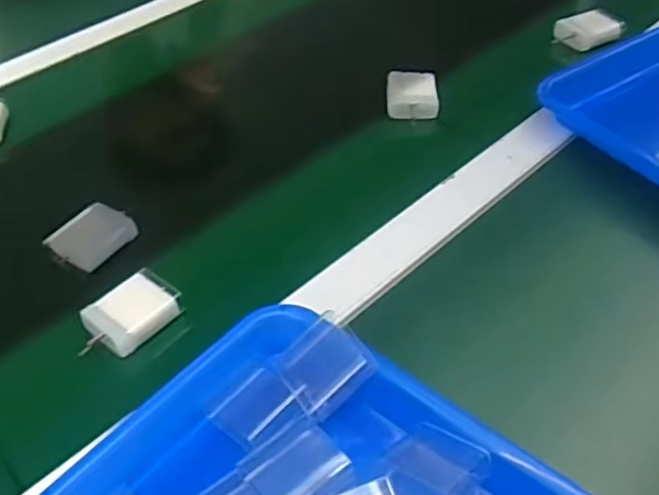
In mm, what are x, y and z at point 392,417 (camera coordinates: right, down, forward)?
(34, 91, 354)

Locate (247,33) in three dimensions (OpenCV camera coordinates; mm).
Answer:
(-130, -337, 1041)

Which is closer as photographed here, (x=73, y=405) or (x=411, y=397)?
(x=411, y=397)

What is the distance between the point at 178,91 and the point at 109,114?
120mm

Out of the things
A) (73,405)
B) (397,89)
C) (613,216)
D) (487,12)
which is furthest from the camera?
(487,12)

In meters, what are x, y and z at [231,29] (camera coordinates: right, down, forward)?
(-0.154, -0.343, 1.041)

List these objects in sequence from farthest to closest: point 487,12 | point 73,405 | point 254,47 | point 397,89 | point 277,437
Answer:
point 487,12
point 254,47
point 397,89
point 73,405
point 277,437

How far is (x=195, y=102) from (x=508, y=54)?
0.593 meters

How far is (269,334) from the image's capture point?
0.383 metres

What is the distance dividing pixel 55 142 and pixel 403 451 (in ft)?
3.041

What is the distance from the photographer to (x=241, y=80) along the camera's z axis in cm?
107.5

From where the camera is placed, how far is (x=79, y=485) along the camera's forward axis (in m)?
0.326

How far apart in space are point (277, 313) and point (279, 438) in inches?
2.84

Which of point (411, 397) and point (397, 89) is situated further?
point (397, 89)

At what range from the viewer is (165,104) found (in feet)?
3.579

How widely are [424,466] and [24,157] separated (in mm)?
937

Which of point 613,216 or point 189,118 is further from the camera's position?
point 189,118

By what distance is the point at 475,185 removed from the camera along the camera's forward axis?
0.500 m

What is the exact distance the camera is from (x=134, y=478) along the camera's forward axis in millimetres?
339

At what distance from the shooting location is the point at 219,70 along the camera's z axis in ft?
3.520

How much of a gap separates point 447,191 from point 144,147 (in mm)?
751

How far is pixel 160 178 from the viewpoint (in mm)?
1138

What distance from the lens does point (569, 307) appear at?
1.852ft
